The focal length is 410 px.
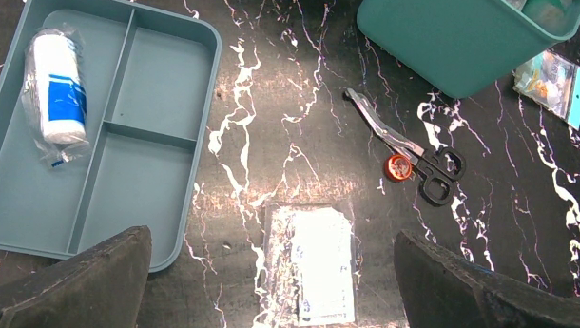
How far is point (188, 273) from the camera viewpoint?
325mm

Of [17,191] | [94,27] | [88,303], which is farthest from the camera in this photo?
[94,27]

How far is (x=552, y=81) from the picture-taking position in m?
0.469

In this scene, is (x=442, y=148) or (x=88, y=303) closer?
(x=88, y=303)

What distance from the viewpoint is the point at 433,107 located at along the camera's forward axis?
43.3 cm

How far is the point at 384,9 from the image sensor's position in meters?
0.391

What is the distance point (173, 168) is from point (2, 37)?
0.587ft

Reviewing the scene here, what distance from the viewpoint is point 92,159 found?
1.017ft

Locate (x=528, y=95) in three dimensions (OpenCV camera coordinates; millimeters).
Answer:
(261, -75, 462)

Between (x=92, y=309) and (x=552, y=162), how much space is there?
492mm

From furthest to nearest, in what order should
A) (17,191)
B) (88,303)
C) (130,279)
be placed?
1. (17,191)
2. (130,279)
3. (88,303)

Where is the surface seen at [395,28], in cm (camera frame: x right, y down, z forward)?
(9.9, -12.9, 40.1)

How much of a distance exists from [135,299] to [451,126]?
15.00 inches

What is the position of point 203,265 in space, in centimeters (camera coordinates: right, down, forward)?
(-7.0, 8.3, 33.0)

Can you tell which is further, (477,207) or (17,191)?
(477,207)

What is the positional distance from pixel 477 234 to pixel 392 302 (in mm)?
116

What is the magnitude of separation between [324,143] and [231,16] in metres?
0.151

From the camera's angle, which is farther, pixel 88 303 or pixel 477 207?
pixel 477 207

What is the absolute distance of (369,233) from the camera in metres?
0.376

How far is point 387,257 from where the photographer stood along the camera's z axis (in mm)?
374

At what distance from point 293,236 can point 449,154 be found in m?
0.190

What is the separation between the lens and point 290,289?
1.115ft

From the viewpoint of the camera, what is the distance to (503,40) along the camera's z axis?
13.77 inches
